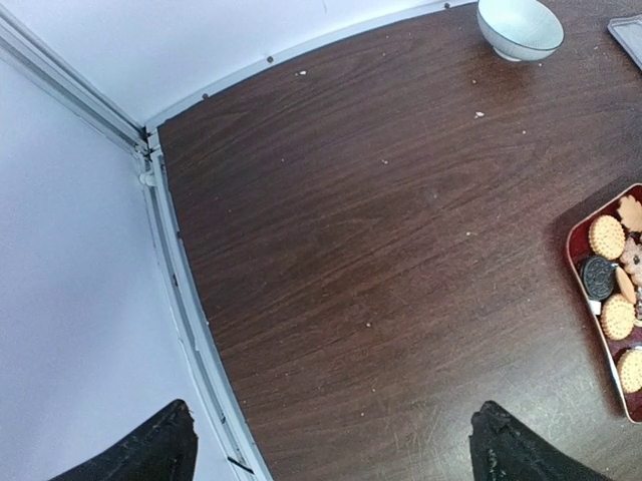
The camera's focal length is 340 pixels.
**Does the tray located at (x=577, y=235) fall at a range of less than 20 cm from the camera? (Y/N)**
N

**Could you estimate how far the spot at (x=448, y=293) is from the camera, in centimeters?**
30.3 cm

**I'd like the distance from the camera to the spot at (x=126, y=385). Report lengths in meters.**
0.242 m

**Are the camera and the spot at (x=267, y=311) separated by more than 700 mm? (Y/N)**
N

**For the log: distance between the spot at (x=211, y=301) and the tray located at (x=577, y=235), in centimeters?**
39.0 cm

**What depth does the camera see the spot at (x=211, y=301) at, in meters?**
0.333 m

